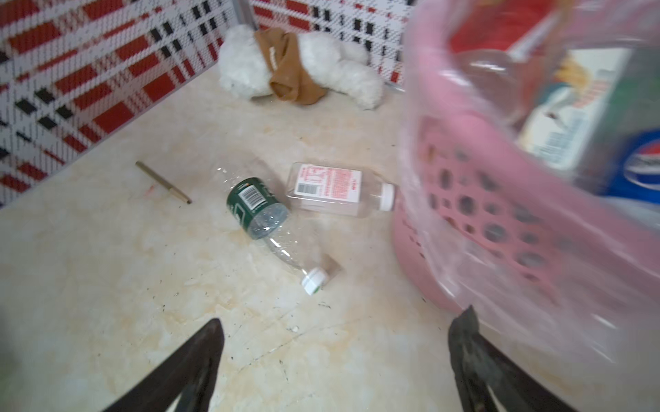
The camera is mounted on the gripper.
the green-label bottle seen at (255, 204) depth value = 0.301m
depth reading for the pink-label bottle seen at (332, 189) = 0.331m
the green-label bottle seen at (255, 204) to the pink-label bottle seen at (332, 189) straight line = 0.107m
